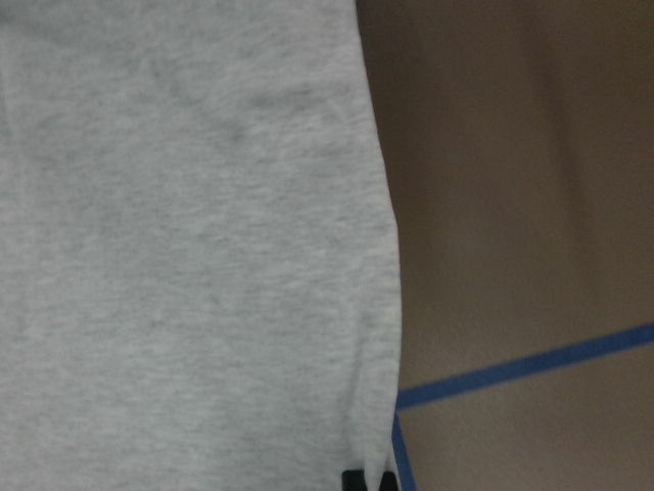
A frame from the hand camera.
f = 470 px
What distance separates the point at column 133, row 94 from the camera? Roughly is fine. Spell it out.
one hundred ninety-four millimetres
Compute the depth of the point at column 438, row 23 in camera coordinates. Roughly is fine. Spell it out.
one hundred ninety-one millimetres
What's the depth of the point at column 386, row 239 in this frame? Roughly is fine. Spell it out.
one hundred ninety millimetres
Is the point at column 333, row 63 less than 100 millimetres away from where the picture was taken?
no
